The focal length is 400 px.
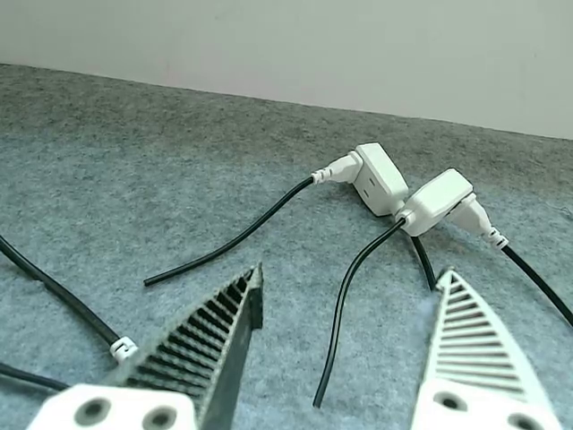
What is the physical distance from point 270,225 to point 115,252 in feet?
0.308

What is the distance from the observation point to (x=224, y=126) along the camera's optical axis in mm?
345

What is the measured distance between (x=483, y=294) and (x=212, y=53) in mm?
297

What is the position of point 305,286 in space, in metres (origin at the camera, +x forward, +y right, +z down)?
(0.230, 0.011, 0.041)

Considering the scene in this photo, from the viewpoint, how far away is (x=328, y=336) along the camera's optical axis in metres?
0.208

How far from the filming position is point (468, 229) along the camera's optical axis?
267mm

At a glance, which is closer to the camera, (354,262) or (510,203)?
(354,262)

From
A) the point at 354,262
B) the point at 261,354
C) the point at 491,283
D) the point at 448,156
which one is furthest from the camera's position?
the point at 448,156

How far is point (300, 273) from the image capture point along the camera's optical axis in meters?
0.236

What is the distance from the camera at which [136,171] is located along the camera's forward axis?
11.26 inches

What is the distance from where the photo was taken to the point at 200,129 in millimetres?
337

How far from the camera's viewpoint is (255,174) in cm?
30.3

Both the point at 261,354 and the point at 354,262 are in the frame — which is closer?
the point at 261,354

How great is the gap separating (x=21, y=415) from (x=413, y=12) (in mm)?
380

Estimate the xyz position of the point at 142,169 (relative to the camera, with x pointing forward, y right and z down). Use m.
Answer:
(0.289, -0.102, -0.032)

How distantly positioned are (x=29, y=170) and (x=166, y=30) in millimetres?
172

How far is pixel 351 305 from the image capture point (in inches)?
8.82

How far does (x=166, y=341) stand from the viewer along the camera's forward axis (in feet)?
0.305

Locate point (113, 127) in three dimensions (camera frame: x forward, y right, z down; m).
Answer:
(0.322, -0.138, -0.069)

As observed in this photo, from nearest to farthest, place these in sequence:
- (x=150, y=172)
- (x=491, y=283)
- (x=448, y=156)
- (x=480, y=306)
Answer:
(x=480, y=306) → (x=491, y=283) → (x=150, y=172) → (x=448, y=156)

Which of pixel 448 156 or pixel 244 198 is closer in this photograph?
pixel 244 198

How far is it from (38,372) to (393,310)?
6.88 inches

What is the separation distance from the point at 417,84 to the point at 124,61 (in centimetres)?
27.6
